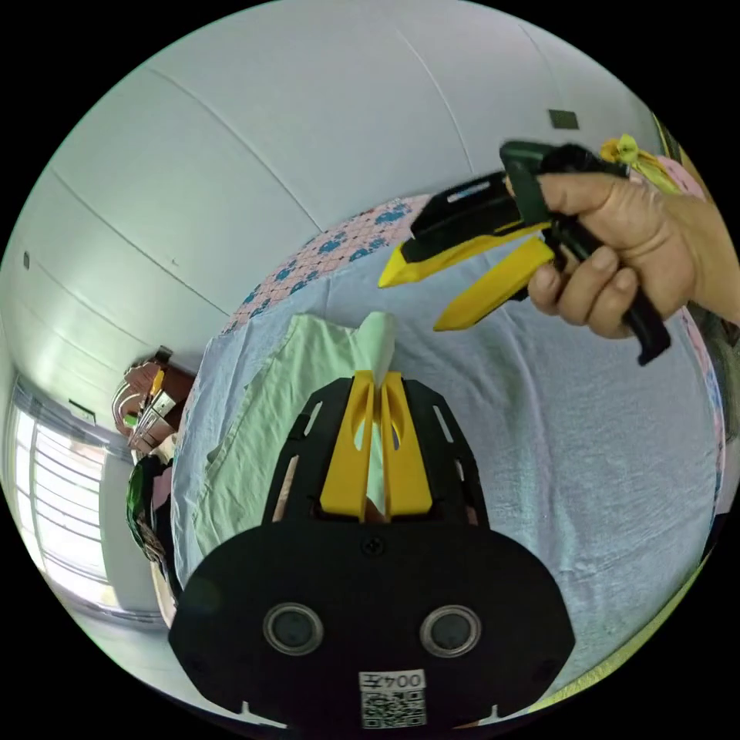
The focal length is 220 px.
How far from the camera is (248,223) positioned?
1.864 feet

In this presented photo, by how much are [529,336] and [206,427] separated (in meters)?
0.753

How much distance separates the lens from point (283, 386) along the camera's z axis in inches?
15.74

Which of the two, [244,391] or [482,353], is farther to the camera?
[244,391]

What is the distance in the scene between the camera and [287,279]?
61.5cm

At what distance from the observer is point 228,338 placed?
0.644 metres

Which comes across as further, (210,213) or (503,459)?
(210,213)

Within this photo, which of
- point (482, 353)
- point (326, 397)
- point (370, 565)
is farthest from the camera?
point (482, 353)

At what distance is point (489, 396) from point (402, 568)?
22.4 centimetres

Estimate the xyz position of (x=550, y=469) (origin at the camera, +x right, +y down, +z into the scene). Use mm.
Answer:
(179, 92, 165)

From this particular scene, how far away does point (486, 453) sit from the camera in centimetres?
20.4

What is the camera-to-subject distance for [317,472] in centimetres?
6.9

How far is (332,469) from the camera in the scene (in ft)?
0.231

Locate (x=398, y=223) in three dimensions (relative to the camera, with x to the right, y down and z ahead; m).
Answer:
(0.065, -0.388, 0.467)

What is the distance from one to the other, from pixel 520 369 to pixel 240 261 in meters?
0.940

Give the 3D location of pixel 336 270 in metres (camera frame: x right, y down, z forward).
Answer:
(-0.089, -0.259, 0.485)

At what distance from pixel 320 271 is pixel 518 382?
525 mm

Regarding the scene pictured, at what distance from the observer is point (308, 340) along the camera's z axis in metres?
0.418

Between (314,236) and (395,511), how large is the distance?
86.6 centimetres

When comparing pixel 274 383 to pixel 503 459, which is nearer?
pixel 503 459

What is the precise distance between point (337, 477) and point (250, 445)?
400 mm

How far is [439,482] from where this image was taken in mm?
67

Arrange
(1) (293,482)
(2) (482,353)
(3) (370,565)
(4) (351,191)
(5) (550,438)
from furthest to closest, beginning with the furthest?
(4) (351,191)
(2) (482,353)
(5) (550,438)
(1) (293,482)
(3) (370,565)
